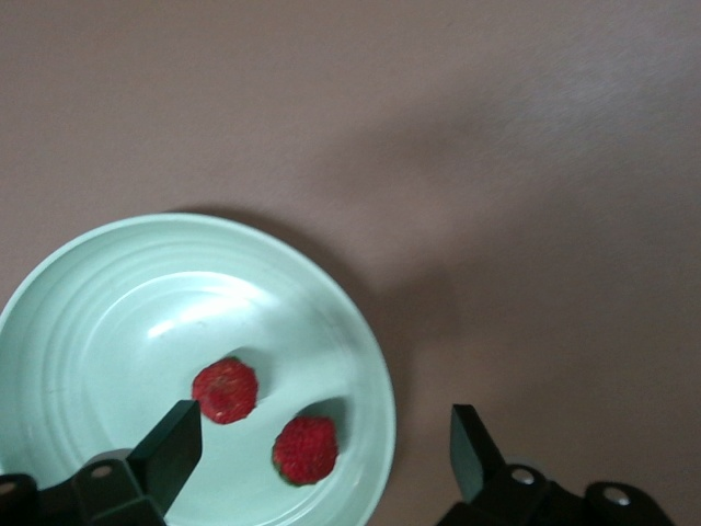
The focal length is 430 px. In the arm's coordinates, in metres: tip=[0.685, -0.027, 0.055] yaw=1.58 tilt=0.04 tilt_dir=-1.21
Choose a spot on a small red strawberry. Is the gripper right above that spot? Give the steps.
Small red strawberry: at (225, 388)
Going straight down, the gripper lands at: (337, 382)
Gap right in the picture ≈ -0.050 m
Gap up in the picture ≈ 0.003 m
Picture right, in the arm's axes = (cos(yaw), sin(yaw)) = (cos(1.58), sin(1.58)) = (-0.009, 1.000)
Picture up, in the arm's axes = (-sin(yaw), cos(yaw)) = (-1.000, -0.009)
Move = gap right × picture right + gap up × picture up = -0.050 × (-0.009, 1.000) + 0.003 × (-1.000, -0.009) = (-0.003, -0.050) m
New position = tip + move = (0.685, -0.027) + (-0.003, -0.050) = (0.682, -0.077) m
Length of the move = √((-0.003)² + (-0.050)²) = 0.050 m
Lined up (within 0.02 m)? 0.050 ≥ 0.02, so no
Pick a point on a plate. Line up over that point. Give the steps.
Plate: at (111, 329)
Going straight down, the gripper lands at: (337, 382)
Gap right in the picture ≈ -0.115 m
Gap up in the picture ≈ 0.027 m
Picture right, in the arm's axes = (cos(yaw), sin(yaw)) = (cos(1.58), sin(1.58)) = (-0.009, 1.000)
Picture up, in the arm's axes = (-sin(yaw), cos(yaw)) = (-1.000, -0.009)
Move = gap right × picture right + gap up × picture up = -0.115 × (-0.009, 1.000) + 0.027 × (-1.000, -0.009) = (-0.026, -0.115) m
New position = tip + move = (0.685, -0.027) + (-0.026, -0.115) = (0.659, -0.142) m
Length of the move = √((-0.026)² + (-0.115)²) = 0.118 m
Lined up before the move (within 0.02 m)? 0.118 ≥ 0.02, so no
